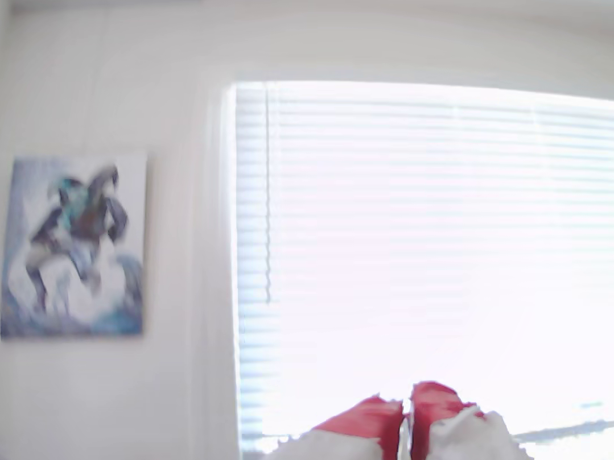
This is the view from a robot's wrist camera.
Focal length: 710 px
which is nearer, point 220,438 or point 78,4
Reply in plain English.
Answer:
When point 220,438 and point 78,4 are compared by distance to the camera, the closer is point 220,438.
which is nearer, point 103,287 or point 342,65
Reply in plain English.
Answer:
When point 103,287 and point 342,65 are compared by distance to the camera, the closer is point 103,287.
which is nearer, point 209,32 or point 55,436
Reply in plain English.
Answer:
When point 209,32 and point 55,436 are compared by distance to the camera, the closer is point 55,436.
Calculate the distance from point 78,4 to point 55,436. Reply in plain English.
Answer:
The distance of point 78,4 from point 55,436 is about 1.19 metres.
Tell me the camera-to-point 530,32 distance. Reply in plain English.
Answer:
The camera is separated from point 530,32 by 1.95 metres.
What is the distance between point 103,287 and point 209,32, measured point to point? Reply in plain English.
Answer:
From point 103,287 to point 209,32 it is 0.75 metres.
